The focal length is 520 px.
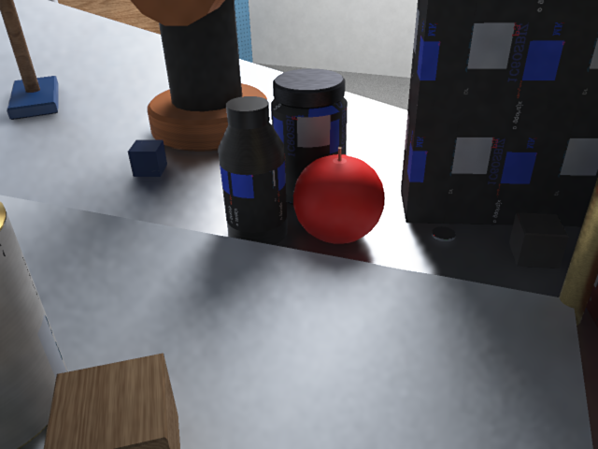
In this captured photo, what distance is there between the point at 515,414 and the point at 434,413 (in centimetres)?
3.9

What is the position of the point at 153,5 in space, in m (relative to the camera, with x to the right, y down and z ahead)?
(-0.136, -0.205, 0.487)

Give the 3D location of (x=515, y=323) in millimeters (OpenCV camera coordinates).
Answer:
(128, 58, 308)

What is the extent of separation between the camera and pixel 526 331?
30.2 centimetres

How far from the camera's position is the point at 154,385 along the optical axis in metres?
0.219

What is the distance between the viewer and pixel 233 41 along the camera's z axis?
0.541m

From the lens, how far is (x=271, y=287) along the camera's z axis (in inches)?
13.42

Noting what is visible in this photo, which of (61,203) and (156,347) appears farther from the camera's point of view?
(61,203)

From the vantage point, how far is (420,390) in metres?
0.269

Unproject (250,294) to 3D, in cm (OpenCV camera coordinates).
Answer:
(-3.1, 4.5, 33.6)

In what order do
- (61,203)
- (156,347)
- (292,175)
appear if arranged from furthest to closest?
(61,203)
(292,175)
(156,347)

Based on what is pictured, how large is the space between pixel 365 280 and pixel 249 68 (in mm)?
548

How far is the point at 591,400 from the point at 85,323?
0.291 metres

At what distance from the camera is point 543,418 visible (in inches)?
9.96

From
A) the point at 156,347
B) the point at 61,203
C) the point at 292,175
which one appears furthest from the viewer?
the point at 61,203

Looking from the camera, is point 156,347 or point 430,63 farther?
point 430,63

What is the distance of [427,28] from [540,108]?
10.0cm

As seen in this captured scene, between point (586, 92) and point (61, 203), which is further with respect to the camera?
point (61, 203)

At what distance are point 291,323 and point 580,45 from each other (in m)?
0.260

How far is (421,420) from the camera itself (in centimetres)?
25.4

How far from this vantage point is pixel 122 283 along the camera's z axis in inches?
13.70

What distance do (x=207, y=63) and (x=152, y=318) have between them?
0.306 metres

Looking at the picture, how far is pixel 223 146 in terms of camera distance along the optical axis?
0.370 metres
